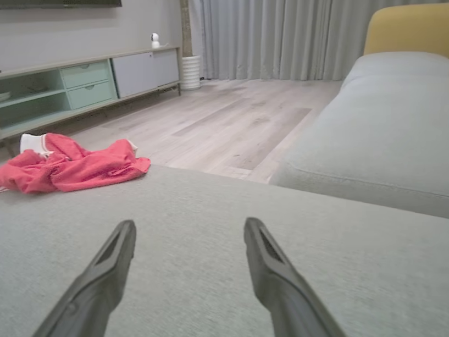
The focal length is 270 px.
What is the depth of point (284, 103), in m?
2.32
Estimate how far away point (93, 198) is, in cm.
41.2
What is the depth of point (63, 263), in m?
0.29
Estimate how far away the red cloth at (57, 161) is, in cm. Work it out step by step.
Physical size ≈ 26.2 cm
Opposite edges: (4, 164), (147, 158)
Size in the image = √((147 − 4)² + (164 − 158)²) = 143 px
Distance from the camera = focal length × physical size / size in the image = 270 × 26.2 / 143 = 49.5 cm
